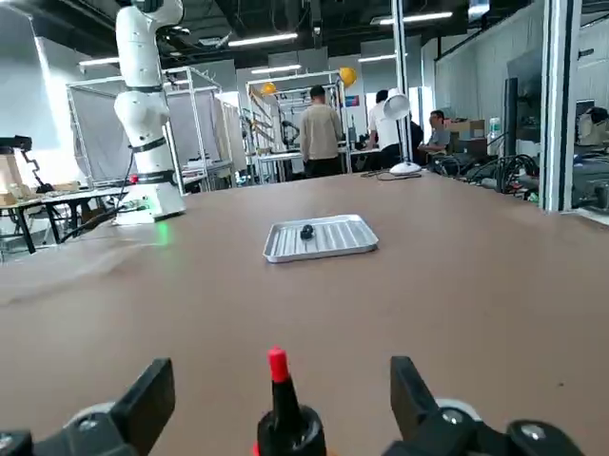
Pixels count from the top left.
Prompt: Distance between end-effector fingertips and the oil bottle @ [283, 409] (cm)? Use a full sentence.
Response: The distance separating the oil bottle @ [283, 409] from the fingertips is 3.6 cm.

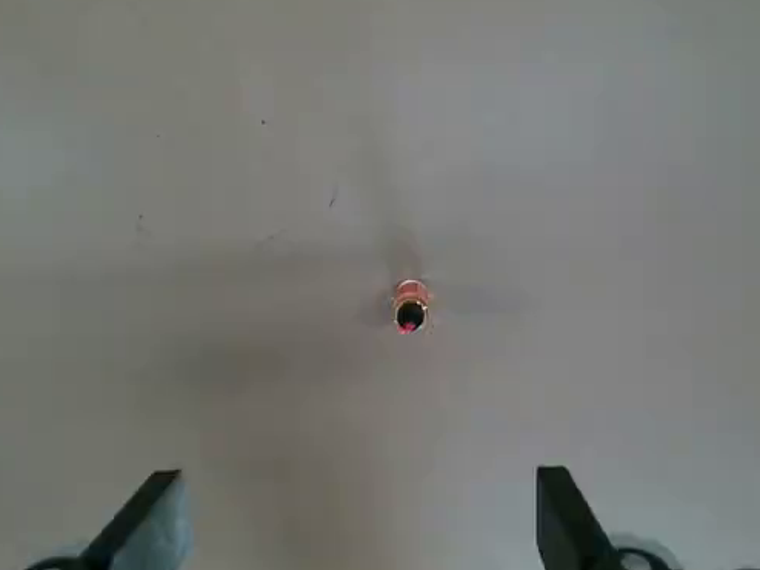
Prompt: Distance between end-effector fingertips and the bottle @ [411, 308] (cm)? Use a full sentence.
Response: The distance separating the bottle @ [411, 308] from the fingertips is 38.4 cm.

